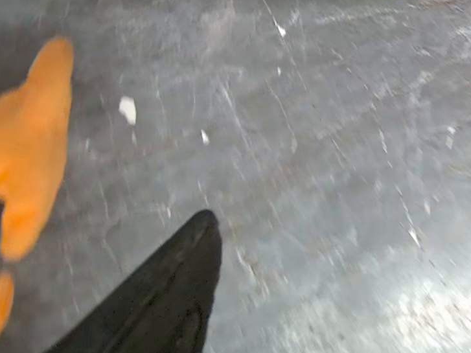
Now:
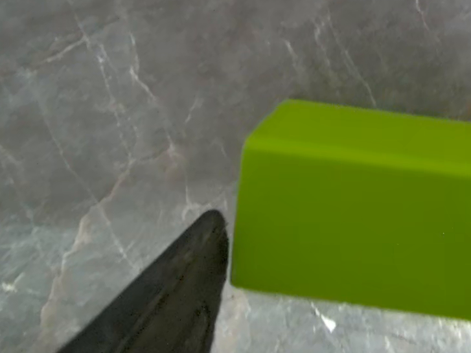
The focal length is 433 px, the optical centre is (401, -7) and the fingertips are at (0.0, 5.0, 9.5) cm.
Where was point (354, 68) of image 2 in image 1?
out of view
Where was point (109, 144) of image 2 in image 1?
out of view
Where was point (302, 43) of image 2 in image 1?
out of view
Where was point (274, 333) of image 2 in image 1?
[247, 32]
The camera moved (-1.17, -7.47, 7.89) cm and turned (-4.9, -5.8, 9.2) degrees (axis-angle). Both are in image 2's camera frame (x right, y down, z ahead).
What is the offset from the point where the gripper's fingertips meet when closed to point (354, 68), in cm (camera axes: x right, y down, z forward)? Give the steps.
Same point in image 1: out of view, so can't triangulate
Depth by eye ≈ 11.1 cm
Right of the camera = (x − centre x) × depth / focal length = (354 − 401) × 11.1 / 433 = -1.2 cm
Down from the camera = (y − centre y) × depth / focal length = (68 − (-7)) × 11.1 / 433 = 1.9 cm
Offset = (right, down, depth) − fingertips = (-1.2, 1.9, 11.1) − (0.0, 5.0, 9.5) = (-1.2, -3.1, 1.6) cm
Between the fingers? no
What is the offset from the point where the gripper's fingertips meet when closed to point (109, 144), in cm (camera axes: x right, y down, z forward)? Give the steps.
Same point in image 1: out of view, so can't triangulate
Depth by eye ≈ 11.3 cm
Right of the camera ≈ -7.6 cm
Down from the camera ≈ 3.7 cm
Offset = (right, down, depth) − fingertips = (-7.6, 3.7, 11.3) − (0.0, 5.0, 9.5) = (-7.6, -1.3, 1.8) cm
Between the fingers? no
